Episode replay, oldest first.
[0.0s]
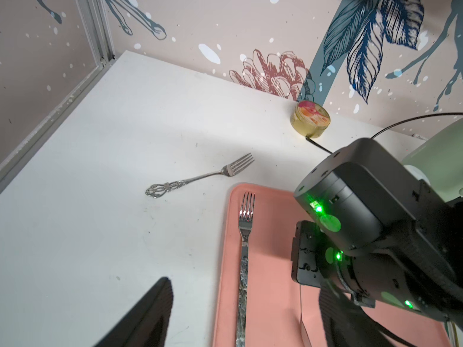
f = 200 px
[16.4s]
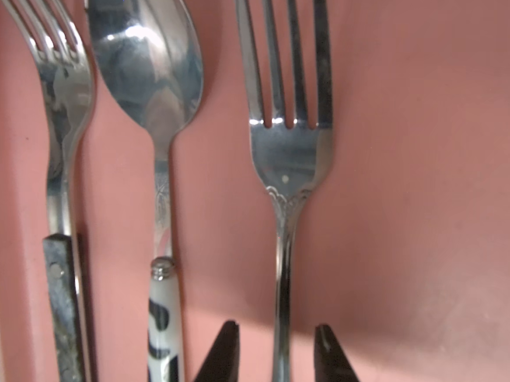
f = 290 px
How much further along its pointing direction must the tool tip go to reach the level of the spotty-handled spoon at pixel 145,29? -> 3.2 cm.
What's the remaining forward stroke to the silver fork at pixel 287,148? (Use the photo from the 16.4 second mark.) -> 2.4 cm.
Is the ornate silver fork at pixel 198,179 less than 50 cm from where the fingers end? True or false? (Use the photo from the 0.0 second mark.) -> True.
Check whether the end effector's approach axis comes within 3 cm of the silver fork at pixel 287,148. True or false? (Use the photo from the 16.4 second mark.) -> False.
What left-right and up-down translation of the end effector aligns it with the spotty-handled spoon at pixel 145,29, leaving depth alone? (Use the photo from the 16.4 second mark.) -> 3.9 cm to the left, 8.3 cm up.
